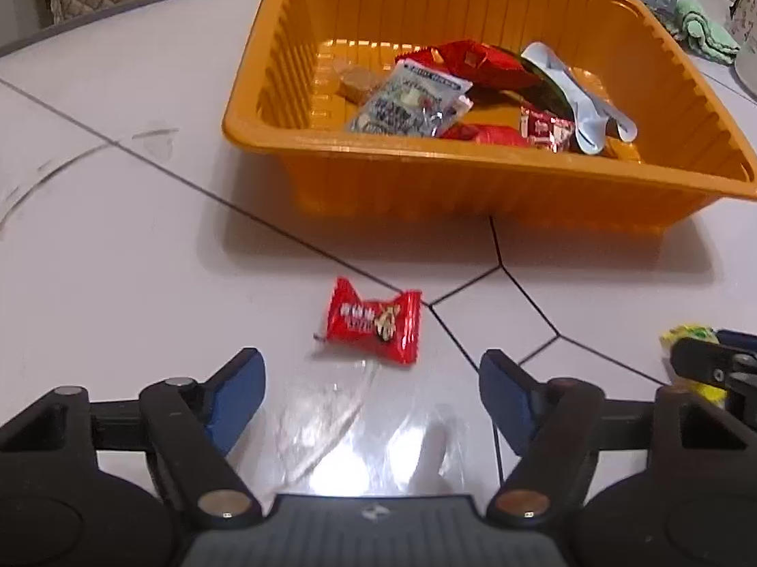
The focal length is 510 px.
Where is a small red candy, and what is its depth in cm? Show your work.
Pixel: (381, 327)
Edges: (327, 312), (418, 329)
Span in pixels = √((418 - 327)² + (329 - 312)²) = 93 px
Real span ≈ 3.8 cm
Depth = focal length × real span / span in pixels = 510 × 3.8 / 93 = 20.8 cm
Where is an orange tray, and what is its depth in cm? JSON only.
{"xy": [354, 4], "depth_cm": 33.3}
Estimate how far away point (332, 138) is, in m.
0.187
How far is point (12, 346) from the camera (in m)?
0.186
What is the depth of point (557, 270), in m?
0.248
